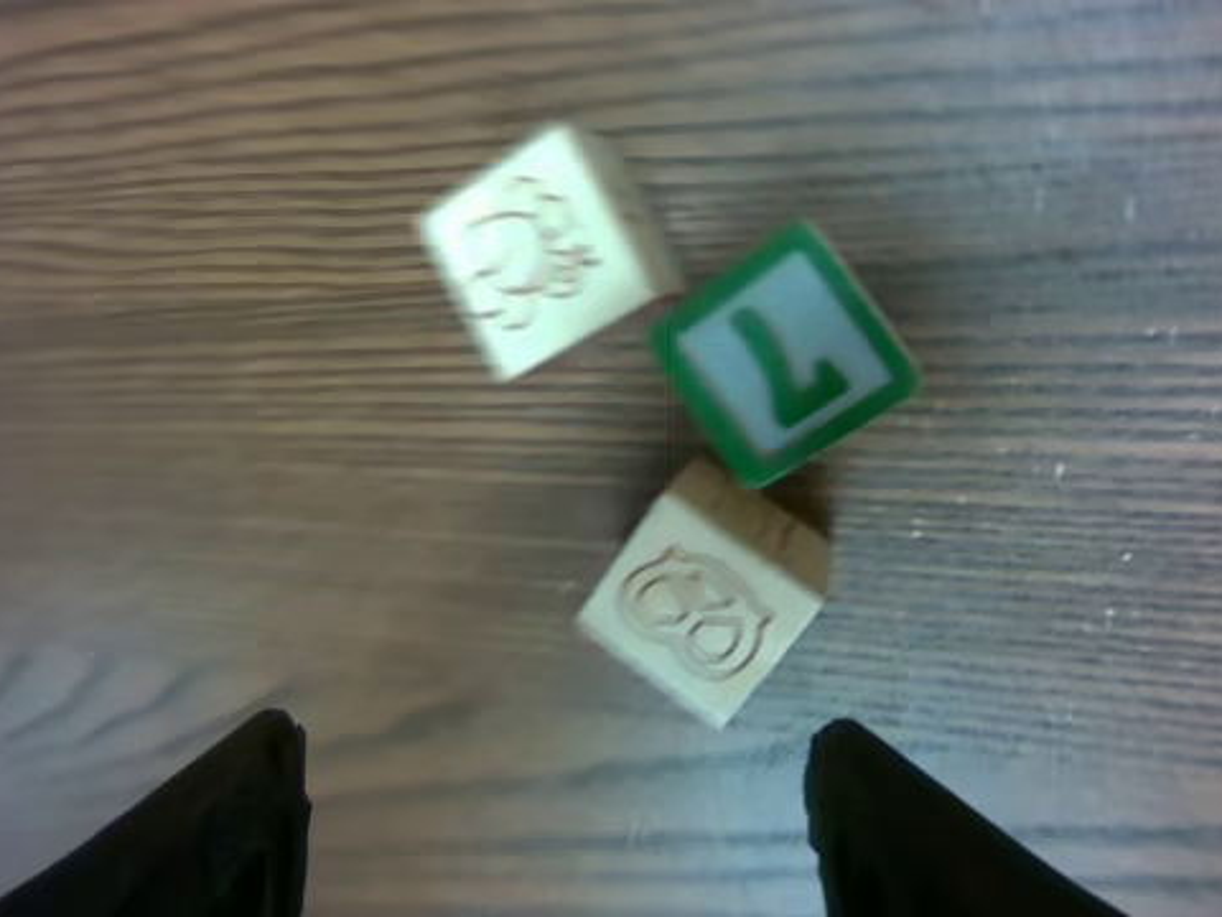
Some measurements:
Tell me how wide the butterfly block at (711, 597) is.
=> roughly 1.2 inches
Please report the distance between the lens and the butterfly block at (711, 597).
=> Depth: 5.1 inches.
